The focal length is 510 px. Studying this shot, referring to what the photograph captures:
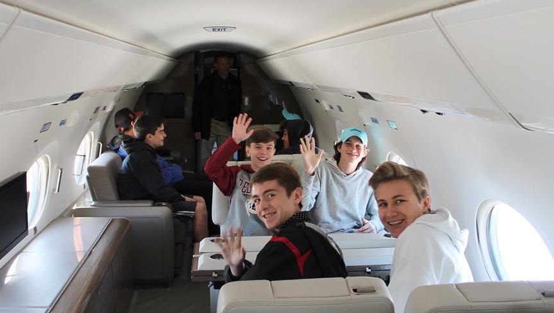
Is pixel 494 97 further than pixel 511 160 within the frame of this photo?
No

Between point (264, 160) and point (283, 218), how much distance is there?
149 cm

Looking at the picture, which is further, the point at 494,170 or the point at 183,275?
the point at 183,275

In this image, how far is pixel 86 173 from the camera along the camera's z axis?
22.2ft

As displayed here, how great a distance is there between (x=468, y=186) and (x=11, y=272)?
11.1ft

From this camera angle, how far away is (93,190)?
521 centimetres

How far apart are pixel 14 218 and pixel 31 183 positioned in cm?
125

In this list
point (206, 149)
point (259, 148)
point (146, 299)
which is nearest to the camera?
point (259, 148)

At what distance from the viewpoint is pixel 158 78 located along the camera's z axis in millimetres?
8435

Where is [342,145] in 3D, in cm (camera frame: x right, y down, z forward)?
(56, -9, 435)

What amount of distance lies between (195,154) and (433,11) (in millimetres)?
7226

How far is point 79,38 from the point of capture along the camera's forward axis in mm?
2959

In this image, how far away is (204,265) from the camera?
317 centimetres

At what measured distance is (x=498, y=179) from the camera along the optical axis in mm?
3373

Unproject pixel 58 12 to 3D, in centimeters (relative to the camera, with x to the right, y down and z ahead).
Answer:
(-107, -71, 249)

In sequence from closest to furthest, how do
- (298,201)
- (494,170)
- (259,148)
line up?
(298,201) < (494,170) < (259,148)

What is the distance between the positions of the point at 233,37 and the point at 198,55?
209 centimetres

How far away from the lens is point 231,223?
4146 millimetres

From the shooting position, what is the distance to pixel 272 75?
8.78 metres

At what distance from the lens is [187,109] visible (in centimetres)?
894

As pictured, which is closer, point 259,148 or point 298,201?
point 298,201

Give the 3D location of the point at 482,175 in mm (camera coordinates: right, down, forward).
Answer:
(1444, 134, 3589)

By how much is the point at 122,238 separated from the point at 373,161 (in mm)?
3145
